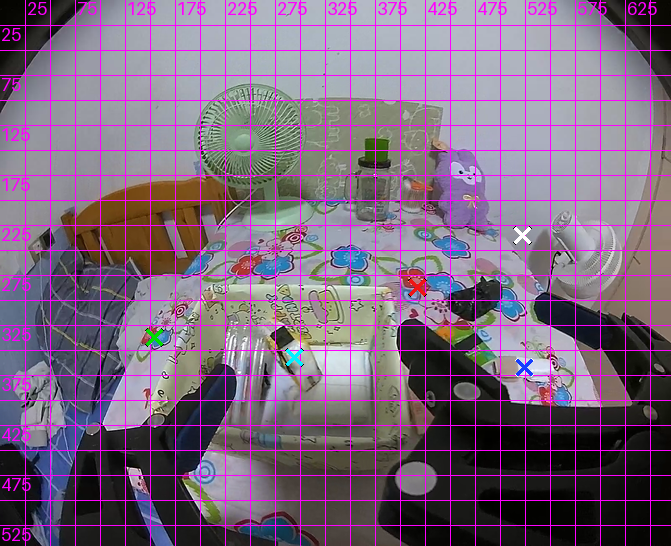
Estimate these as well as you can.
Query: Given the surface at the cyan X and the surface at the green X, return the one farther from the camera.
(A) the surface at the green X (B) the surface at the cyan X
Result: A
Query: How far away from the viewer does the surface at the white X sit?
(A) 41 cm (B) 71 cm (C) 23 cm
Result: B
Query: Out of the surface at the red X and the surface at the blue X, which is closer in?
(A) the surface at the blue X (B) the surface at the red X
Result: A
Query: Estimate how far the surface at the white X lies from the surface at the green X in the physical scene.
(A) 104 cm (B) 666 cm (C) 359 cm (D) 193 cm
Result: A
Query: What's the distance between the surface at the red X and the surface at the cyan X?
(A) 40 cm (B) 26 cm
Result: B
